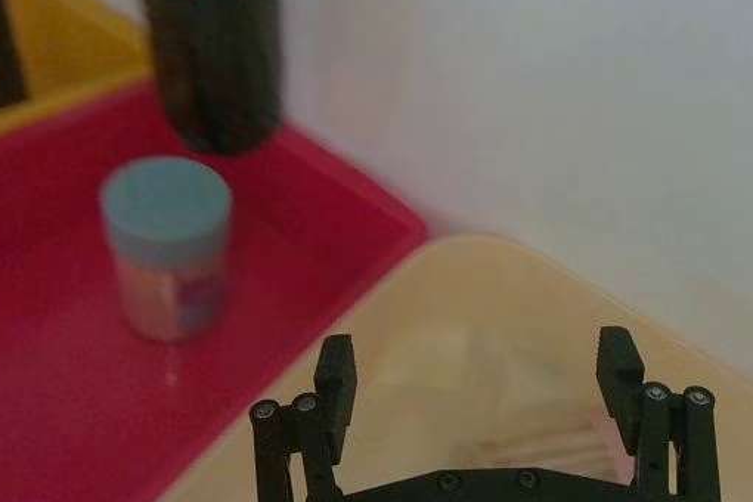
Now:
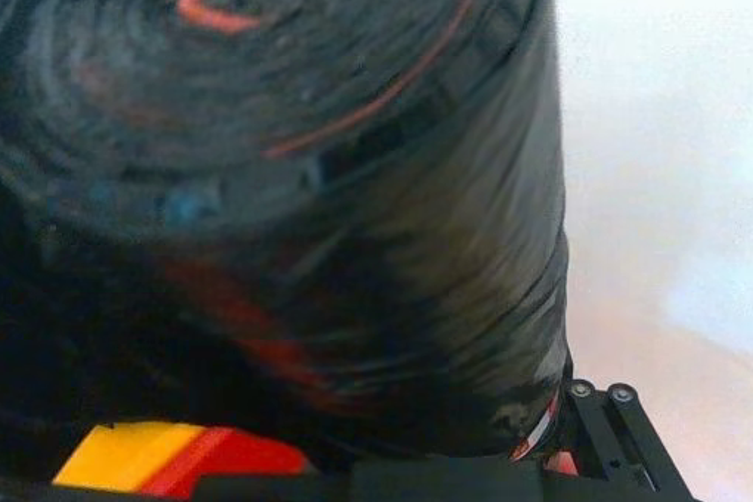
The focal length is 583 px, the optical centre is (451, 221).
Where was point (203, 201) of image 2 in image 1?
out of view
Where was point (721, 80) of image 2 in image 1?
out of view
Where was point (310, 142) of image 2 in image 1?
out of view
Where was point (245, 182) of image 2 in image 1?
out of view
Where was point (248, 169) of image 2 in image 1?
out of view
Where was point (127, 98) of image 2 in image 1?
out of view
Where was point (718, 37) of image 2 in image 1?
out of view
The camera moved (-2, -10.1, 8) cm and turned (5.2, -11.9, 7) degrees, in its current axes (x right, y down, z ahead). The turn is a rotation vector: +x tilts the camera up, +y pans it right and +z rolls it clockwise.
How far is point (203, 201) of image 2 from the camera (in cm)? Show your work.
In image 1: out of view, so can't triangulate
Estimated depth ≈ 6.6 cm
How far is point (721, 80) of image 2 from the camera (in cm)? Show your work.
In image 1: out of view, so can't triangulate
Estimated depth ≈ 13.1 cm
